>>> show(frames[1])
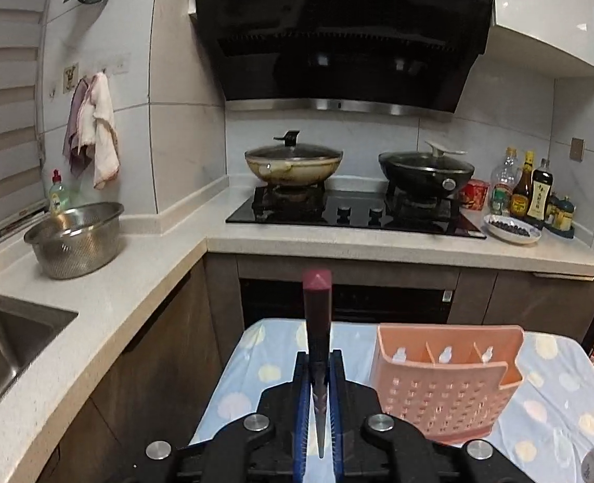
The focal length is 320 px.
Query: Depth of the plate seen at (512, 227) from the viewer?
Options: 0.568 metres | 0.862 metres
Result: 0.862 metres
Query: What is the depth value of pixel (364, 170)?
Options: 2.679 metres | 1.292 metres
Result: 1.292 metres
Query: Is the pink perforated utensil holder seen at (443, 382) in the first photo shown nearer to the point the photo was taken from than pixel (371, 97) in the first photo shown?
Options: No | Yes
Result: Yes
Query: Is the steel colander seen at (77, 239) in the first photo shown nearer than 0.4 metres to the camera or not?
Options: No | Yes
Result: No
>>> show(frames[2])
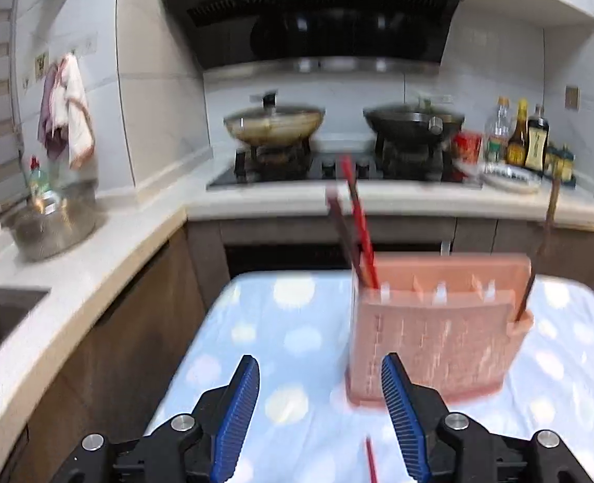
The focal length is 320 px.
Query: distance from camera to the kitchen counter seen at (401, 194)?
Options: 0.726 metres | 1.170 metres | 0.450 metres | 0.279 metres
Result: 0.726 metres
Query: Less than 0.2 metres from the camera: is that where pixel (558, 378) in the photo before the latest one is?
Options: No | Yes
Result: No
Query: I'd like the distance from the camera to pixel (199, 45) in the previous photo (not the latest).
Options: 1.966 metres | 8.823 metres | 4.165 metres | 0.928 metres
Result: 0.928 metres
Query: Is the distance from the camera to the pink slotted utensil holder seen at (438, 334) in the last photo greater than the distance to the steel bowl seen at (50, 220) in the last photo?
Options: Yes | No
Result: No
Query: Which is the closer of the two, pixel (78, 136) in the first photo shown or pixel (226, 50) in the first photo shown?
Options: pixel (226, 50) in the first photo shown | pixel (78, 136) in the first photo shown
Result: pixel (78, 136) in the first photo shown
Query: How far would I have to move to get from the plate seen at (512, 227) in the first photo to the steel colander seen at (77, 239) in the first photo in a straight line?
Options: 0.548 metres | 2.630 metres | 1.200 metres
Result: 1.200 metres
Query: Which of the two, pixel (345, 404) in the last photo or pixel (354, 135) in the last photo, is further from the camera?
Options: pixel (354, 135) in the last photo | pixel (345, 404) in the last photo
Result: pixel (354, 135) in the last photo
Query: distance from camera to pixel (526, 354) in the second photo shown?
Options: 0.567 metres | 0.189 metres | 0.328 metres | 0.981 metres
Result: 0.328 metres
